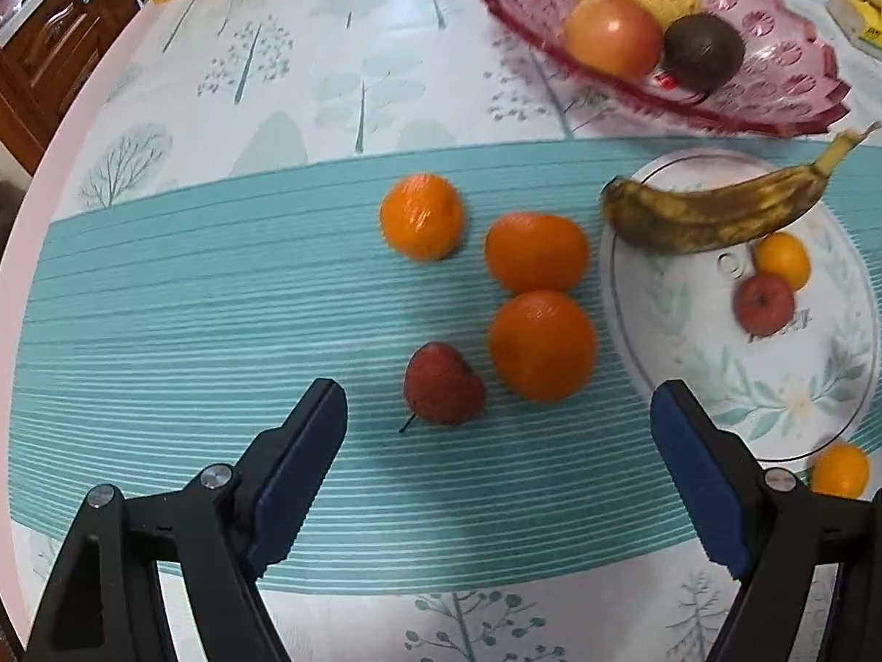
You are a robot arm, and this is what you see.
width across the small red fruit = 32 mm
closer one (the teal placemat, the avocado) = The teal placemat
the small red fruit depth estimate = 167 mm
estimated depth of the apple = 240 mm
